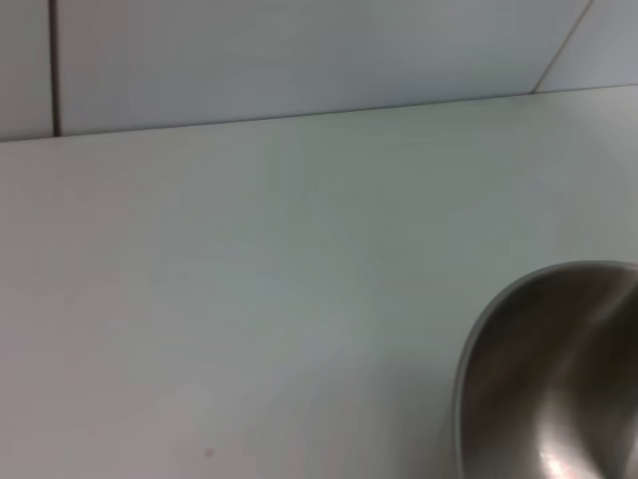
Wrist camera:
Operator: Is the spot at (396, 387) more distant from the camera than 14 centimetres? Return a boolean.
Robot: true
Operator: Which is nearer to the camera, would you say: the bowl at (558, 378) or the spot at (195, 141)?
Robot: Pretty sure it's the bowl at (558, 378).
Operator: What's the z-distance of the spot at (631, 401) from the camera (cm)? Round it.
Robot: Somewhere near 30 centimetres.
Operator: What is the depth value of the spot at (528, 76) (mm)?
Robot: Around 517 millimetres.
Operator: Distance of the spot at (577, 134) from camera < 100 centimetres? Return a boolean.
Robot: true
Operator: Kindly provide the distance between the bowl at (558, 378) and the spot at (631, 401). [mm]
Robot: They're about 39 millimetres apart.
